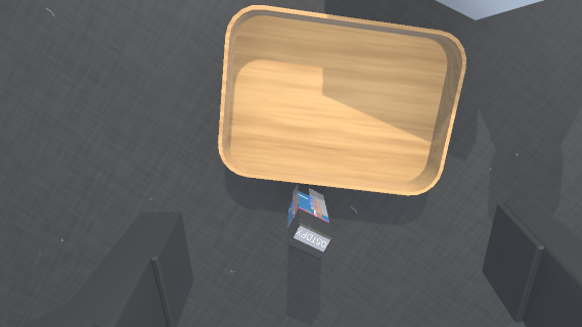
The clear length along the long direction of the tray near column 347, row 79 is 9.8 centimetres.
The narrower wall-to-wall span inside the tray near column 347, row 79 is 6.9 centimetres.
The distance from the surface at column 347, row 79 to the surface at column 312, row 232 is 7.9 centimetres.
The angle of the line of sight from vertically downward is 13°.
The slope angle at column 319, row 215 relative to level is 90°.
